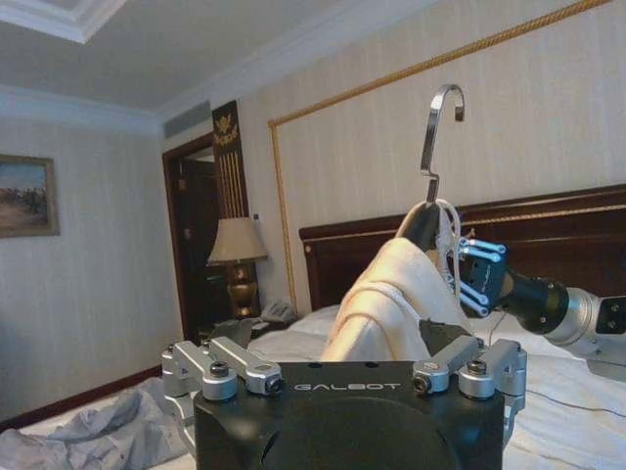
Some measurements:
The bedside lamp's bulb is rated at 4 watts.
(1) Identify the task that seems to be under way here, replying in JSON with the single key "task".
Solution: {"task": "putting a garment on a hanger"}
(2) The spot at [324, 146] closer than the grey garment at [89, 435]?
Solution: No.
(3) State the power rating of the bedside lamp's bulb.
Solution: 4 watts
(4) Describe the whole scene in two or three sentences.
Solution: A robot is working over a bed in a room with pale striped walls and dark wood trim, with a black gripper in the foreground and another robotic hand at the right. A cream garment hangs from a hanger with a metal hook, and grey fabric lies crumpled at the lower left. Behind are a dark headboard, a lamp, a telephone, a doorway and a framed picture.
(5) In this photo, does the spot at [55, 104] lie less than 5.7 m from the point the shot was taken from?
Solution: Yes.
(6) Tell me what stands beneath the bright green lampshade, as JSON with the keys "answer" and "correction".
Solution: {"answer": "a gold-brown lamp base", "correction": "the lampshade is beige, not bright green"}
